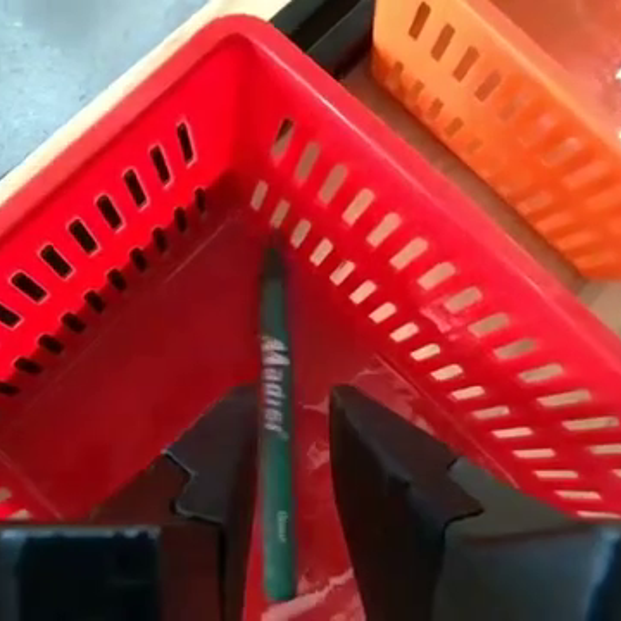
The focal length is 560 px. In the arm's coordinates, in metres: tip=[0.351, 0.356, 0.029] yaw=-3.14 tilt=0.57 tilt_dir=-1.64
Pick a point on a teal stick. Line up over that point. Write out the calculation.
Teal stick: at (275, 437)
Where the gripper would land: (289, 417)
Gap right in the picture ~ -0.004 m
Gap up in the picture ~ -0.004 m
Picture right, in the arm's axes = (cos(yaw), sin(yaw)) = (cos(-3.14), sin(-3.14)) = (-1.000, -0.002)
Picture up, in the arm's axes = (-sin(yaw), cos(yaw)) = (0.002, -1.000)
Move = gap right * picture right + gap up * picture up = -0.004 * (-1.000, -0.002) + (-0.004) * (0.002, -1.000) = (0.004, 0.004) m
New position = tip + move = (0.351, 0.356) + (0.004, 0.004) = (0.355, 0.360) m
Distance to move = sqrt(0.004**2 + 0.004**2) = 0.006 m
Lined up before moving (within 0.02 m)? 0.006 < 0.02, so yes
